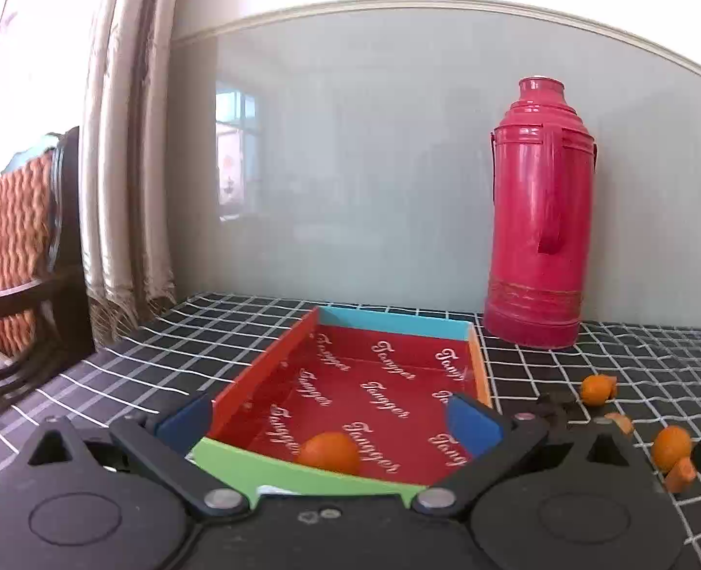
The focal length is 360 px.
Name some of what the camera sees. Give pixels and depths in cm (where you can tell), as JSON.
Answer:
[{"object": "red thermos", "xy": [542, 213], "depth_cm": 37.5}, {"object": "chair", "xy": [15, 251]}, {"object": "black checked table", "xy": [656, 364]}, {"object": "red box", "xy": [479, 369], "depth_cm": 26.3}]

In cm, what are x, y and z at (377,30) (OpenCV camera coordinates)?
(5.2, -43.7, 51.1)

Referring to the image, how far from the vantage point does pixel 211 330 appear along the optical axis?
0.465 m

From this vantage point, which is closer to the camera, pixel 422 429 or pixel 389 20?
pixel 422 429

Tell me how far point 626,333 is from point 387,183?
1.523 ft

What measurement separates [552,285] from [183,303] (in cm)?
56.2

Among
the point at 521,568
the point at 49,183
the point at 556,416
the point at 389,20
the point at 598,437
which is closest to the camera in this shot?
the point at 521,568

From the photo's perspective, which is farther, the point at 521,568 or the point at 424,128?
the point at 424,128

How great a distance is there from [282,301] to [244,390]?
1.193ft

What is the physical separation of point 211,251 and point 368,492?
0.608 m

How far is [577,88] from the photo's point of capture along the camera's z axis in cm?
45.7

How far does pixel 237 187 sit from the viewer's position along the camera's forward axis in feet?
2.047

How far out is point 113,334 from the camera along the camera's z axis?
0.554m

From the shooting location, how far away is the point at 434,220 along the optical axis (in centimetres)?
56.5

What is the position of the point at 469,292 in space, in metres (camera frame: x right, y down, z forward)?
(0.195, 0.010, 0.574)

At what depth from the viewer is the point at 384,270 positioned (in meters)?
0.599

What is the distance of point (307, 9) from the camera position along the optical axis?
0.523 metres

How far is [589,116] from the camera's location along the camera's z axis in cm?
46.4
